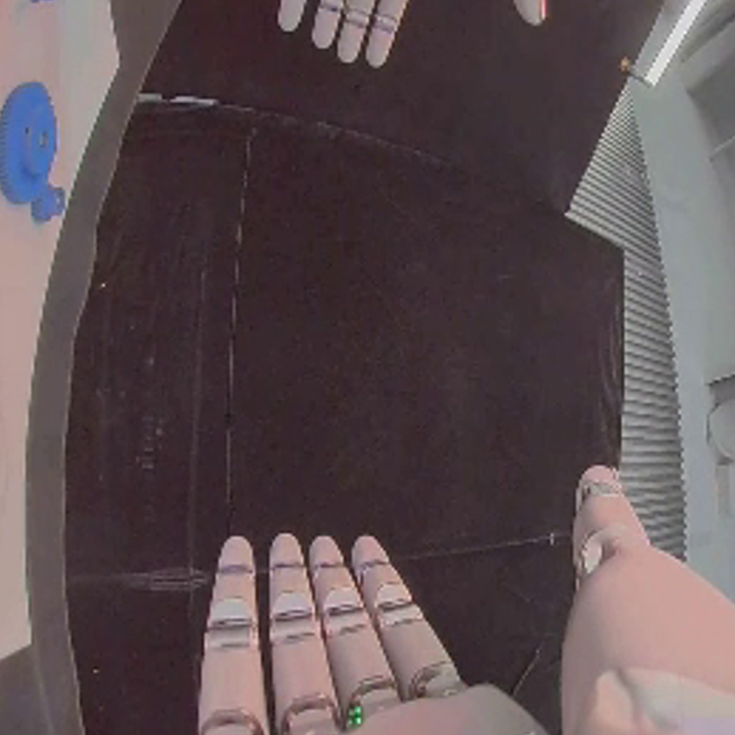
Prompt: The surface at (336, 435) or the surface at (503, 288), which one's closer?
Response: surface at (336, 435)

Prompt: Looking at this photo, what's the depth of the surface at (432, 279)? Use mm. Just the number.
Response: 871

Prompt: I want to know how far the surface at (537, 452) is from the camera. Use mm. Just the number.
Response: 870

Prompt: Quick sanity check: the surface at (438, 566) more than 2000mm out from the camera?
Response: no

